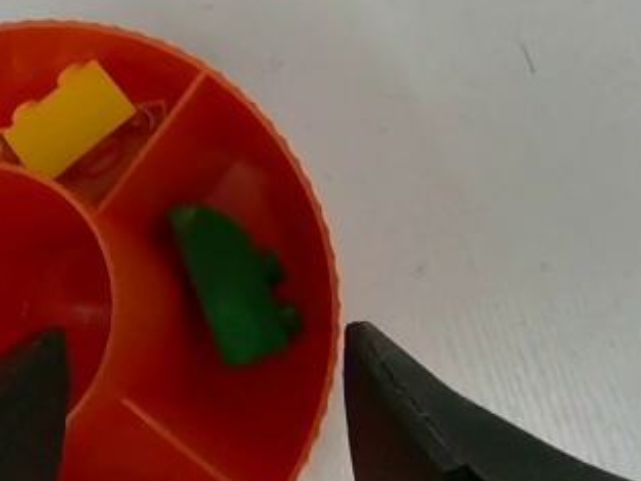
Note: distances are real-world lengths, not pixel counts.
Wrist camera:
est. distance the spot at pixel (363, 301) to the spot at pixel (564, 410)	7.2 cm
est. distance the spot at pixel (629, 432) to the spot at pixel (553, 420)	2.3 cm
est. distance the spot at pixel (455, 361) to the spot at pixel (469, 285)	2.5 cm
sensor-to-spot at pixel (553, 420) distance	26.7 cm
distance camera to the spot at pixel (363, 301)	27.5 cm
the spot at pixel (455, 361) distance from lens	27.1 cm
